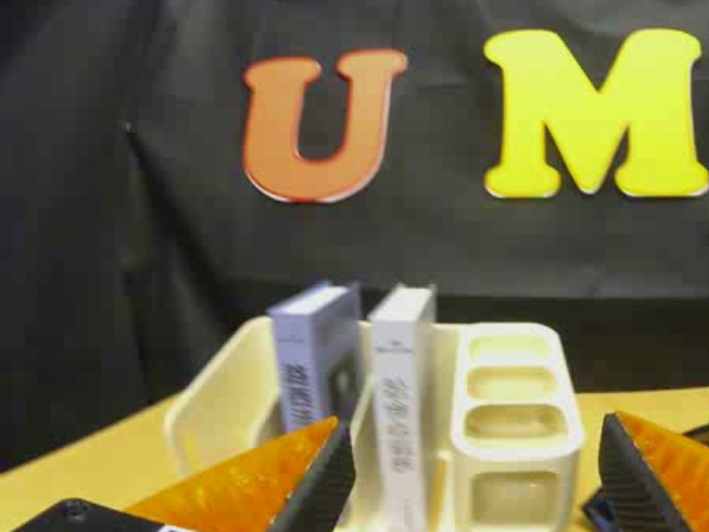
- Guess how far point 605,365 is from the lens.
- 0.658 m
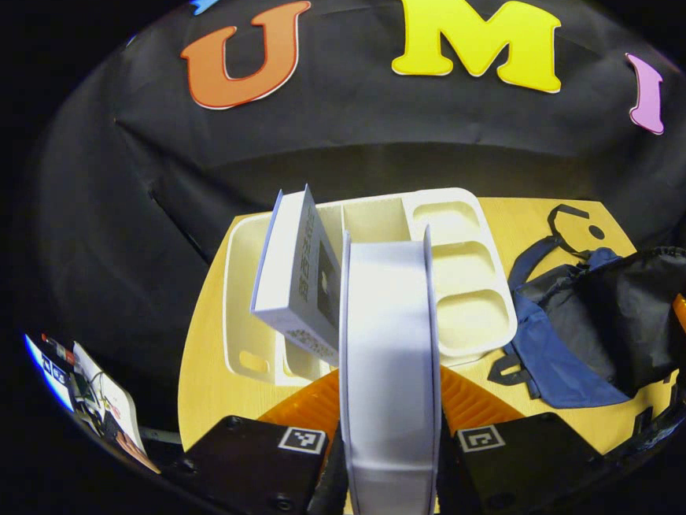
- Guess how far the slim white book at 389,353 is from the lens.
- 0.107 m
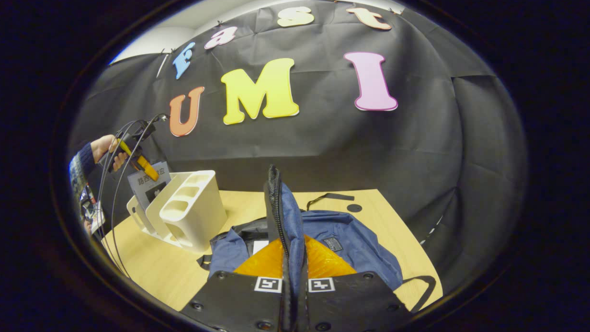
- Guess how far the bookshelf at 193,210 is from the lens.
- 0.301 m
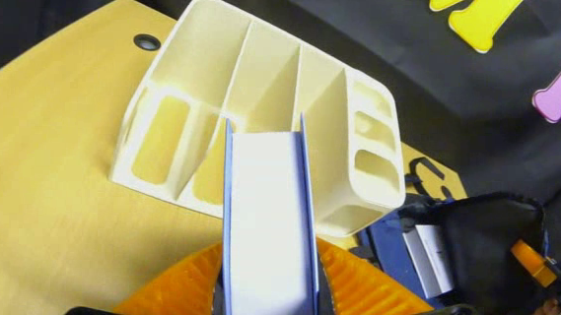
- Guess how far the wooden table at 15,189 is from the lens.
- 0.257 m
